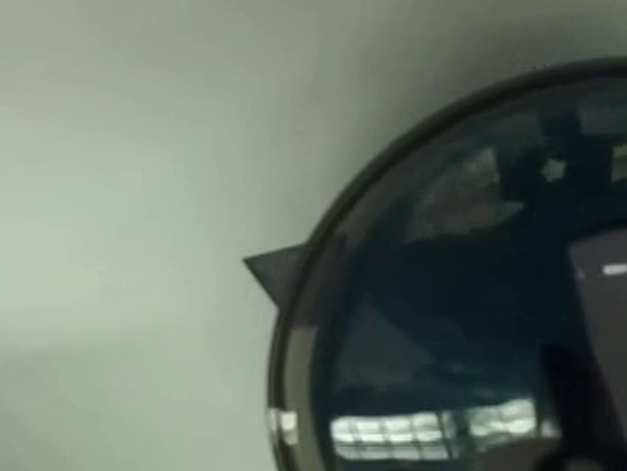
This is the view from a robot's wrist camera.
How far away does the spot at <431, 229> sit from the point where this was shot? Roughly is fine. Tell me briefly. About 175 mm from the camera.
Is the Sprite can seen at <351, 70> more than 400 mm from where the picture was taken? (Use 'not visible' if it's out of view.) not visible
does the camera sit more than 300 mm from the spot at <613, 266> no
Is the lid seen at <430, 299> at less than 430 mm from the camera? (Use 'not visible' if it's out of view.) yes
